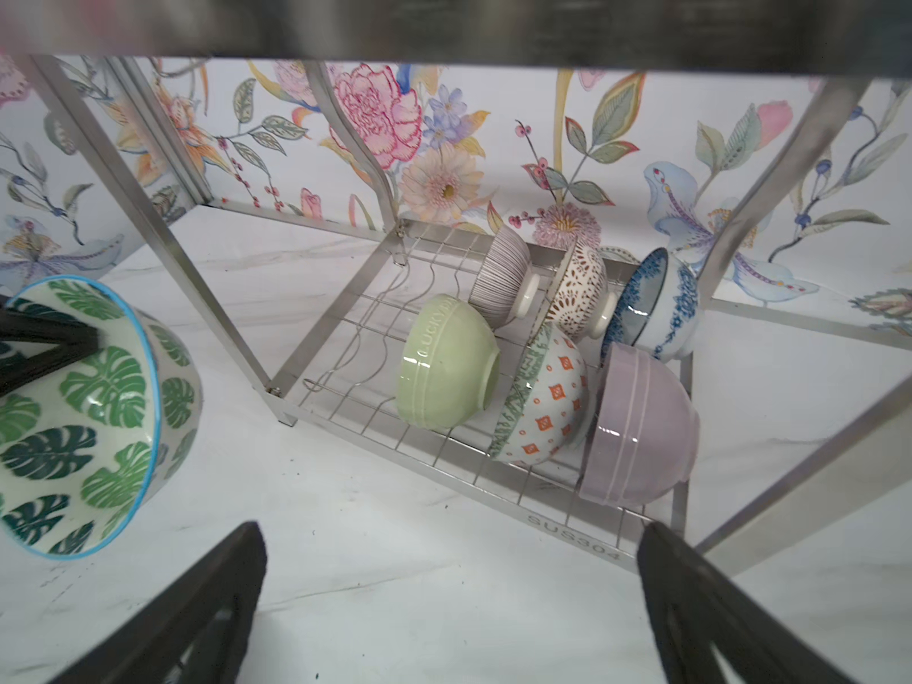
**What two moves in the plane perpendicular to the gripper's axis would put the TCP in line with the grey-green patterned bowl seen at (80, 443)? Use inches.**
The sideways and vertical offset from the gripper's axis to the grey-green patterned bowl seen at (80, 443) is 8.1 in left and 2.6 in down.

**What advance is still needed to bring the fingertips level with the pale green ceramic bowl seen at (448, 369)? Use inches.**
7.4 in.

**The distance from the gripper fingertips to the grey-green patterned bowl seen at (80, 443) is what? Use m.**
Around 0.239 m to the grey-green patterned bowl seen at (80, 443).

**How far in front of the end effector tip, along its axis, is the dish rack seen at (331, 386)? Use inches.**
Approximately 12.2 in.

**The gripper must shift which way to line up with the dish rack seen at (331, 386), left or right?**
Left, I think.

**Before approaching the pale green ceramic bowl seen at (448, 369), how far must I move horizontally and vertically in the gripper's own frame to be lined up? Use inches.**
Aligning the claw with the pale green ceramic bowl seen at (448, 369) in the gripper's own frame takes 0.1 in right and 2.9 in down.

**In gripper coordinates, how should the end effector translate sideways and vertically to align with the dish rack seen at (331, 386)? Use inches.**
In the end effector's frame, pointing the fingers straight at the dish rack seen at (331, 386) calls for a shift of 5.2 in left and 6.8 in down.

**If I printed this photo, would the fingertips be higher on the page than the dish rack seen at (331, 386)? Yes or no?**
No.

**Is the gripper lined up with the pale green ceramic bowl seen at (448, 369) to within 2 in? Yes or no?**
no

